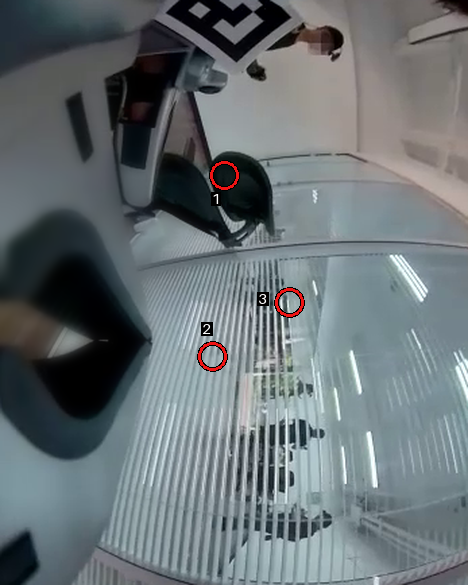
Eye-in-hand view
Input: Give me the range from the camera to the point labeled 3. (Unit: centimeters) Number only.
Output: 60.5
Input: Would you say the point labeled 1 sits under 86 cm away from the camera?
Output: yes
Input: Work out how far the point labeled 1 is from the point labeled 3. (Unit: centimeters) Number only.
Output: 39.6
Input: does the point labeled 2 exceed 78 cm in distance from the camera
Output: no
